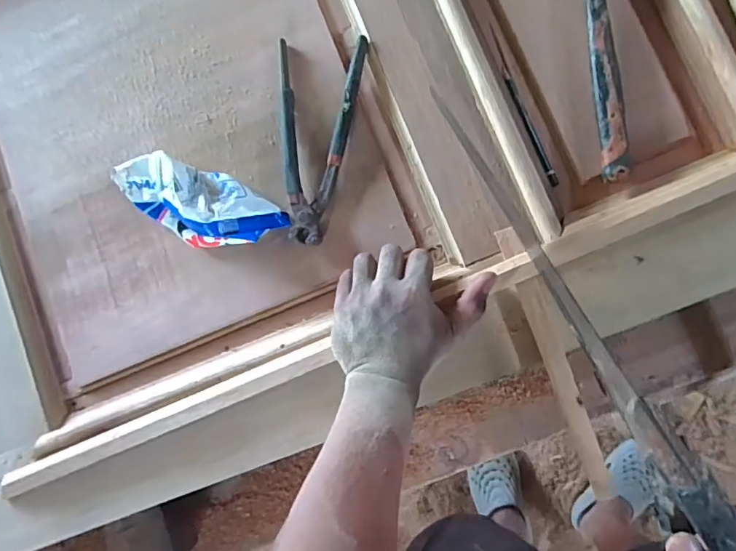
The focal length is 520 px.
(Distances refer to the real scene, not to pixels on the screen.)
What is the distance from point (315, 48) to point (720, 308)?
1.661ft

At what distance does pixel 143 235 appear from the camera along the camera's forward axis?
0.591 m

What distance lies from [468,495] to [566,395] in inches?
37.49

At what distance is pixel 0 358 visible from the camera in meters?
0.587

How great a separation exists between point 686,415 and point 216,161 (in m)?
1.262

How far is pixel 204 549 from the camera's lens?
626 mm

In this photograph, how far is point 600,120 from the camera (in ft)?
1.571

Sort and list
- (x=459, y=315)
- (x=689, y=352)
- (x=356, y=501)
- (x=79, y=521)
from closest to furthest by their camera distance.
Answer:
(x=356, y=501)
(x=459, y=315)
(x=689, y=352)
(x=79, y=521)

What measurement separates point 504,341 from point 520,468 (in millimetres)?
958

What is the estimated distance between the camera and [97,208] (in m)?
0.603

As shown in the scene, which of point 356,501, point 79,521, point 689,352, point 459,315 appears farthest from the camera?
point 79,521

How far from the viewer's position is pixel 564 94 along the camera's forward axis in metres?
0.503

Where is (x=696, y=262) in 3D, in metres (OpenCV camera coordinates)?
(0.299, -0.012, 0.460)

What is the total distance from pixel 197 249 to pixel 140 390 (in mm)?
160

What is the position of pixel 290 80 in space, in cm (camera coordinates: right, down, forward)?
(-8.2, -20.8, 56.3)

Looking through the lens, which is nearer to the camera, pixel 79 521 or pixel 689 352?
pixel 689 352

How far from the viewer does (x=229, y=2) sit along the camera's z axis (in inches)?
22.88

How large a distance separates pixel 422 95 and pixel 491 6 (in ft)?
0.398

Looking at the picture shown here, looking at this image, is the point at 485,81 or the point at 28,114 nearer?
the point at 485,81

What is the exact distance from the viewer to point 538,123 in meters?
0.513

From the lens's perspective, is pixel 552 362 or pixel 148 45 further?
pixel 148 45

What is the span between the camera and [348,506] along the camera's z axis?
356 millimetres

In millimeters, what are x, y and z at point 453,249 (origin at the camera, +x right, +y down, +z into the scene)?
(84, -25, 507)
